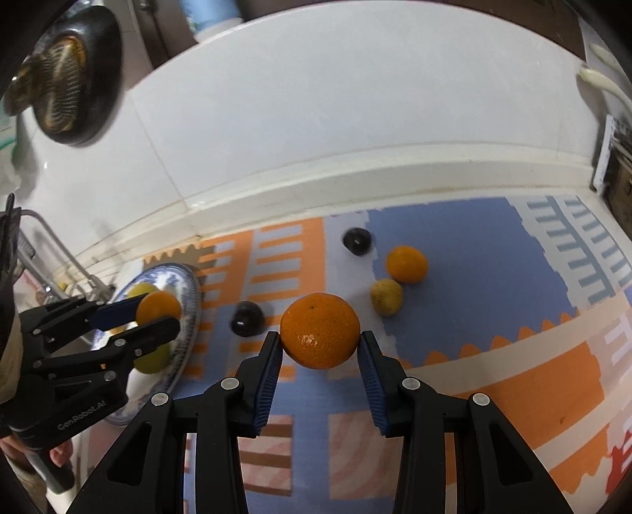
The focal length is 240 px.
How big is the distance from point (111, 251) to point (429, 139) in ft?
1.834

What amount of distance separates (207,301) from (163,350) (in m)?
0.075

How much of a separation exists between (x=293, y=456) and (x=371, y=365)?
0.336ft

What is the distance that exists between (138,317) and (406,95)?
0.324m

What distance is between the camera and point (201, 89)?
0.616 feet

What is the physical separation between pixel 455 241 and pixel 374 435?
0.189 metres

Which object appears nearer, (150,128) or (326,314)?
(326,314)

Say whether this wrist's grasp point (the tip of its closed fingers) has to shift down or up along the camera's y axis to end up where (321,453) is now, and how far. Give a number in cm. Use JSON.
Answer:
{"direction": "down", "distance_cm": 8.0}

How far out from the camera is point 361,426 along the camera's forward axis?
5.24 inches

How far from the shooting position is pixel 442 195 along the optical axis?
0.263 m

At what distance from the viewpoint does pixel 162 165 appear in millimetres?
254

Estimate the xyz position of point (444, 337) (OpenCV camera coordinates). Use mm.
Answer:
(92, 48, 159)

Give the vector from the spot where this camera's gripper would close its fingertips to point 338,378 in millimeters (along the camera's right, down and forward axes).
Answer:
(12, 39, 31)

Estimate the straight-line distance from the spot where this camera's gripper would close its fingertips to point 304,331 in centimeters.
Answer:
2.7

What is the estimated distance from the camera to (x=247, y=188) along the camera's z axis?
0.953 ft

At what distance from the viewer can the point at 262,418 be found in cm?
7.0

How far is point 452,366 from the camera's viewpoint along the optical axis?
0.144 meters

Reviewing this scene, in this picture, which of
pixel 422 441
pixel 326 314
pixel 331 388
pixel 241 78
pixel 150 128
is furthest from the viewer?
pixel 150 128

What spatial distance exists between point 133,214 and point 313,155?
1.003 ft

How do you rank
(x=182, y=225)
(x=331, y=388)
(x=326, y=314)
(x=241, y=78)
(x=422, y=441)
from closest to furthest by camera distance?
(x=422, y=441) < (x=326, y=314) < (x=331, y=388) < (x=241, y=78) < (x=182, y=225)

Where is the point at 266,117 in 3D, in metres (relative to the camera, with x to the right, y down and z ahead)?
(-0.059, -0.169, 0.224)

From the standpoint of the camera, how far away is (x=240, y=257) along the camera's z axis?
0.270m

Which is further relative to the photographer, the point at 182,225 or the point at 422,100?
the point at 182,225

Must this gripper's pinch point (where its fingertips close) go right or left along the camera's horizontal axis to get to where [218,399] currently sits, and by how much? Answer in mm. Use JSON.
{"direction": "left", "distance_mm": 33}

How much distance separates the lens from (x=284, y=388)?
0.534 feet

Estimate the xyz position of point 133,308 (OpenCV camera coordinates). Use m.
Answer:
(-0.140, 0.027, 0.143)

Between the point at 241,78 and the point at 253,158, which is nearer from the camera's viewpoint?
the point at 241,78
